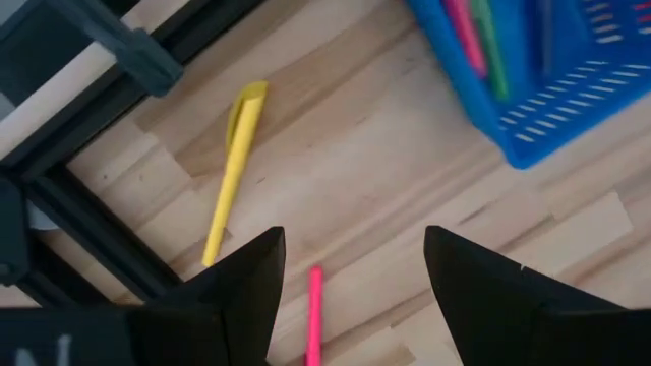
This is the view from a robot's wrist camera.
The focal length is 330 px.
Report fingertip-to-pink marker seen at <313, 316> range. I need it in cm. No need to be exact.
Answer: 17 cm
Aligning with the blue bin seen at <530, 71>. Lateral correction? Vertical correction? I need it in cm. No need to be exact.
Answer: right: 12 cm; up: 5 cm
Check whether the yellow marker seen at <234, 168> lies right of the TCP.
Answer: no
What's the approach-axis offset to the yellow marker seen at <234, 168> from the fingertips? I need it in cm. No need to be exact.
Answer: 11 cm
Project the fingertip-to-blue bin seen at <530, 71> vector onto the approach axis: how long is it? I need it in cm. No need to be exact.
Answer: 13 cm
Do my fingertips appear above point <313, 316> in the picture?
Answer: yes
